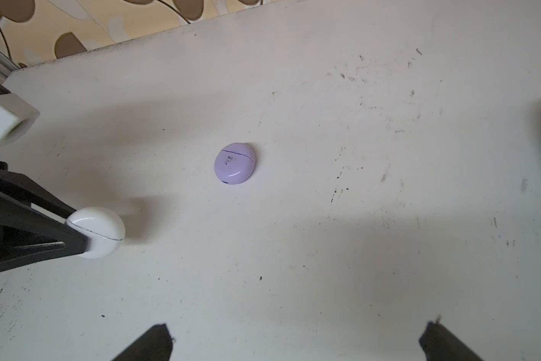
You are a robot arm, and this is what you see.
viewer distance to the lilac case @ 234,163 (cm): 29.2
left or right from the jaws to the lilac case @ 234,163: left
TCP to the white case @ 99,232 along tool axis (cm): 14.2
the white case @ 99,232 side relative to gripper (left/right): left
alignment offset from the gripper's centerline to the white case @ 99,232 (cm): 18.4 to the left; 5.4 down
